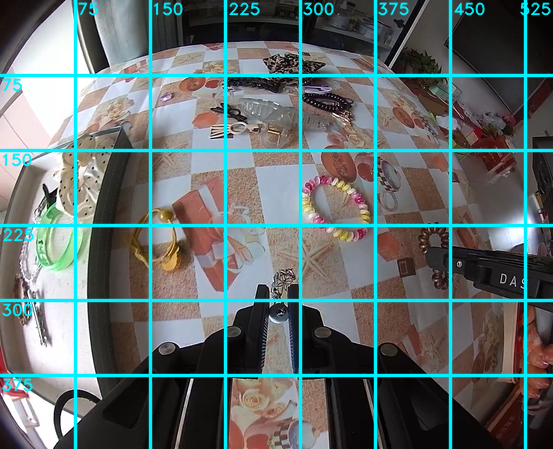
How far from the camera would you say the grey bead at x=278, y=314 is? 11.7 centimetres
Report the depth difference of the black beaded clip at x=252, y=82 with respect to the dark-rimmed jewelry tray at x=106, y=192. 9.7 centimetres
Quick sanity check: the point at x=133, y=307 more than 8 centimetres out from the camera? Yes
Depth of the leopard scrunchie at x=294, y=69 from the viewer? 20.6 centimetres
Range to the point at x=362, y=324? 16.8 centimetres
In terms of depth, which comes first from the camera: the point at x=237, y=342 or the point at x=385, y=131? The point at x=237, y=342
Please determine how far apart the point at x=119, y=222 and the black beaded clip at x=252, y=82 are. 24.6 centimetres
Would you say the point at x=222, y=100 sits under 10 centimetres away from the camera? No
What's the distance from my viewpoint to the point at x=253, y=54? 29.4 centimetres
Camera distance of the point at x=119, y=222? 16.2 centimetres
